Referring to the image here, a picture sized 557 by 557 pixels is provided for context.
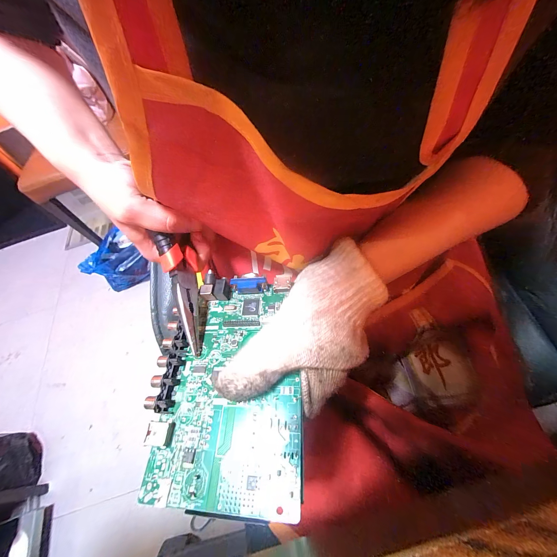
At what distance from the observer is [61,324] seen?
41.23 inches

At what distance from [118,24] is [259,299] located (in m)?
0.165

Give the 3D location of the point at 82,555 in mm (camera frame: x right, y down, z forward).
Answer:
(-533, 753, 670)

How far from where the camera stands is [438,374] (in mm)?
248

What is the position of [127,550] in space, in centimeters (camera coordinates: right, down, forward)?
(-40.8, 73.3, 66.6)

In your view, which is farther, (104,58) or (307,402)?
(307,402)

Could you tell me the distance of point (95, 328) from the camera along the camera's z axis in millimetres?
1047

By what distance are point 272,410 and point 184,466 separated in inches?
2.41

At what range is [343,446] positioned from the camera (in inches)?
8.28

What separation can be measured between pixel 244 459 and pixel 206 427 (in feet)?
0.104

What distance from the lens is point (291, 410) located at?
0.156 metres

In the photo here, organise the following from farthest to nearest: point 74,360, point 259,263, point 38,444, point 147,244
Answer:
1. point 74,360
2. point 38,444
3. point 259,263
4. point 147,244

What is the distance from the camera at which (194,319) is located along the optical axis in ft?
0.628

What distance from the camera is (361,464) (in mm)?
200

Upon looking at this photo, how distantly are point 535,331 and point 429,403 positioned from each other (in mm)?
268

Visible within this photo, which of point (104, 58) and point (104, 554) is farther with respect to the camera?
point (104, 554)

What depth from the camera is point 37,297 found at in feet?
3.881

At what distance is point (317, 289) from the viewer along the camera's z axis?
0.161m

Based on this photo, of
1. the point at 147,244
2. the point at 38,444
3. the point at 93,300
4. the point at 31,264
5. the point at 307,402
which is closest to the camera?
the point at 307,402

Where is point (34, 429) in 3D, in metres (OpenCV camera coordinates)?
(-0.834, 0.517, 0.843)

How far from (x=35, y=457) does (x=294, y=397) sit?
1.131 meters

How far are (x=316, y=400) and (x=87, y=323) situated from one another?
123.4cm

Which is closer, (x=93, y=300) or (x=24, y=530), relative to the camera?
(x=24, y=530)
